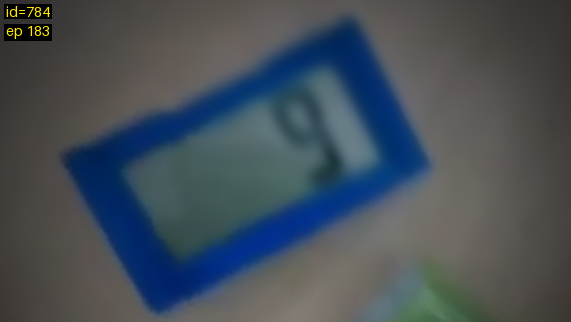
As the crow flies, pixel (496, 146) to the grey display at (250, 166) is two inches.
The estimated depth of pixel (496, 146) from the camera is six inches.
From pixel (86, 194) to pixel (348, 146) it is two inches.
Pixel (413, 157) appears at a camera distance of six inches.
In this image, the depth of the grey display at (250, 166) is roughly six inches.
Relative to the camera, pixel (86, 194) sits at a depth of six inches.
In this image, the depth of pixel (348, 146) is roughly six inches.
